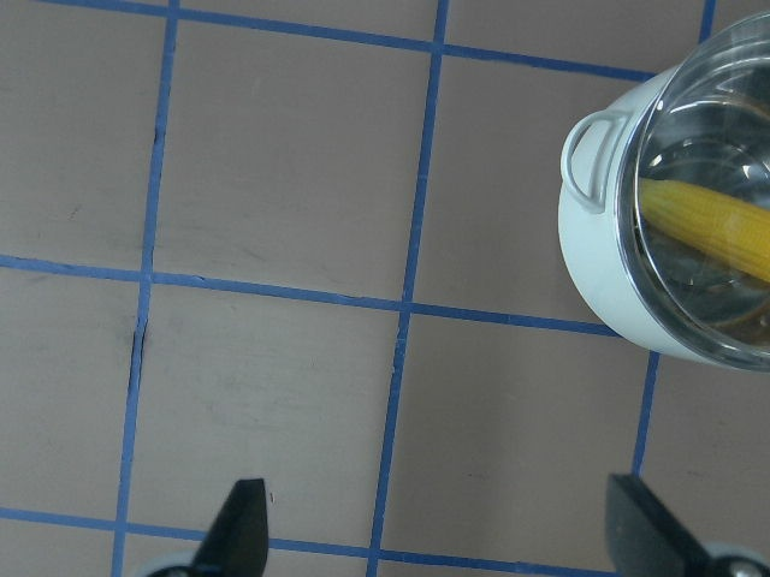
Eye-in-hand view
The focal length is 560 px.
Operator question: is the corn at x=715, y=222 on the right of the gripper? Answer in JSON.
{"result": true}
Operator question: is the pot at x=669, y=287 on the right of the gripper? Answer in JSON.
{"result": true}
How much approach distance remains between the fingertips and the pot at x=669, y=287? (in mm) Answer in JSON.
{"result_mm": 238}
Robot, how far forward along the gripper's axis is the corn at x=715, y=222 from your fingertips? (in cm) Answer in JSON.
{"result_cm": 28.0}
